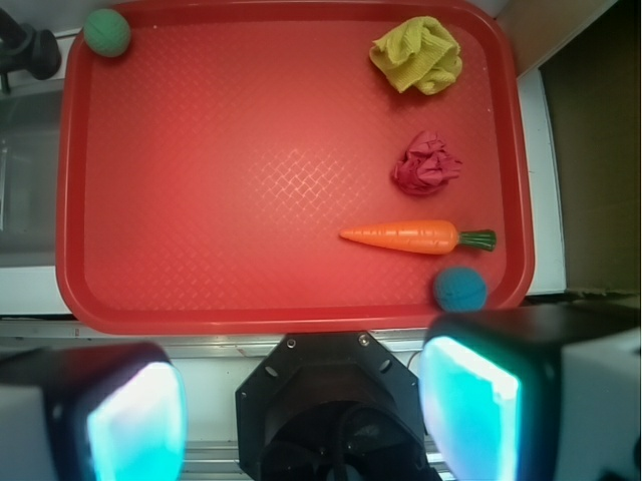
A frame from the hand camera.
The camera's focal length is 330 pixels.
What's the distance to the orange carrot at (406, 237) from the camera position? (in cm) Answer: ~27.0 cm
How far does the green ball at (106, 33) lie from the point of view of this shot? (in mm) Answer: ~272 mm
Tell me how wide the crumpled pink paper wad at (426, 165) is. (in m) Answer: ~0.050 m
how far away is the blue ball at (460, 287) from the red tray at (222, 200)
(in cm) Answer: ~20.7 cm
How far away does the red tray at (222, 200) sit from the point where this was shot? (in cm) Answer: ~28.8 cm
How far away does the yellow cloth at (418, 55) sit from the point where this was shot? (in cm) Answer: ~25.5 cm
